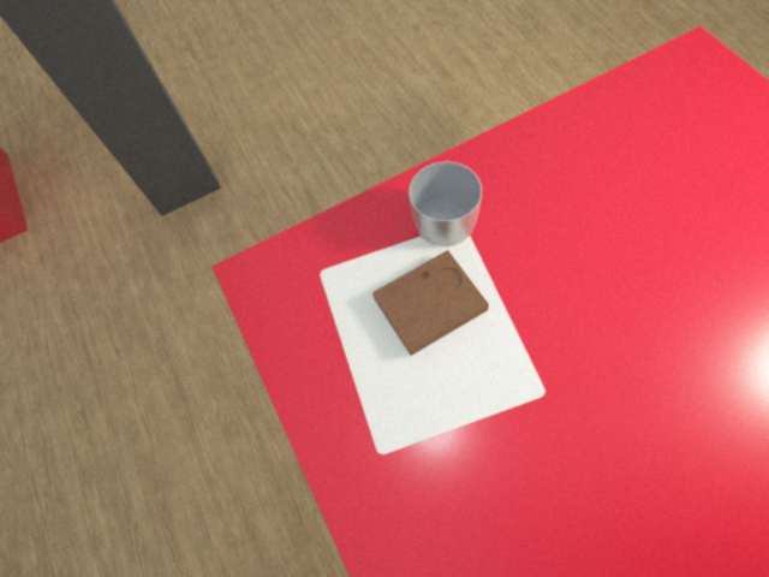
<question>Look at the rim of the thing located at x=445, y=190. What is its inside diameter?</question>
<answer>11.3 cm.</answer>
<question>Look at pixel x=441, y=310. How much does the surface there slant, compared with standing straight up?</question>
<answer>90 degrees.</answer>
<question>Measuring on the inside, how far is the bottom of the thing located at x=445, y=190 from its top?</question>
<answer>8.7 cm.</answer>
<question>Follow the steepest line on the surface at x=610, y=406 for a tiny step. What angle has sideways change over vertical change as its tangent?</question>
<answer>90 degrees.</answer>
